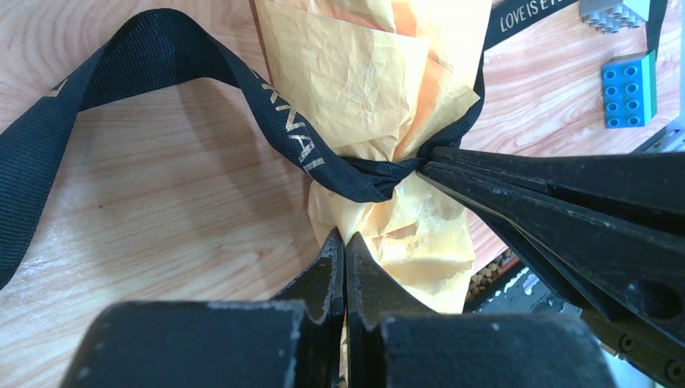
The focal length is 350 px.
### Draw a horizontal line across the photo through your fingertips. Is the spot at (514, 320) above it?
No

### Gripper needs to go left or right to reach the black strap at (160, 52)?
Left

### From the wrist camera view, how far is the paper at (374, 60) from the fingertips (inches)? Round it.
About 3 inches

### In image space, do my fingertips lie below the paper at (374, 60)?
Yes

